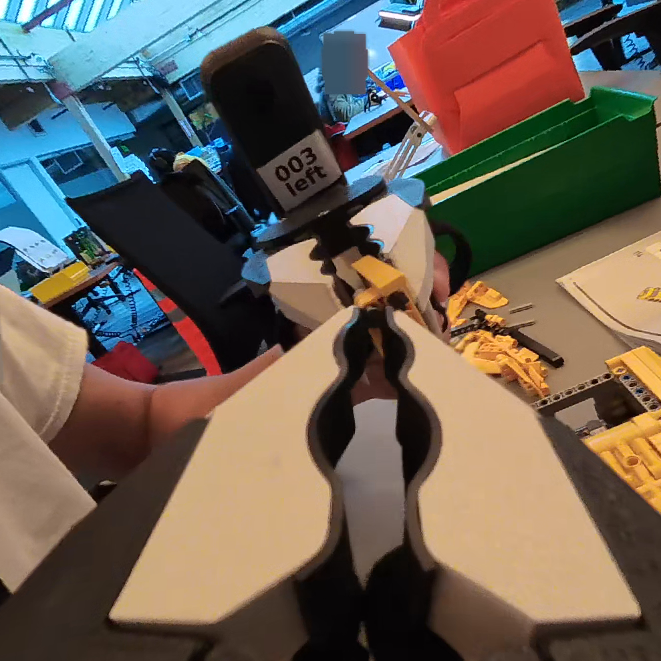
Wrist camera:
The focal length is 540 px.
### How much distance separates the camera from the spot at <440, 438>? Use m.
0.088

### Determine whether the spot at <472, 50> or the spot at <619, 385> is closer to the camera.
spot at <619, 385>

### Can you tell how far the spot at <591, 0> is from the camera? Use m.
4.367

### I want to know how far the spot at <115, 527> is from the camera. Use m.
0.077

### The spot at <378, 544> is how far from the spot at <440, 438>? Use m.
0.285

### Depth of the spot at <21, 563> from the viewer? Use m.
0.365

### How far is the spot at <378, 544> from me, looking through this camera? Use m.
0.344

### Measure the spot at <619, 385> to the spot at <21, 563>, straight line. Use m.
0.399

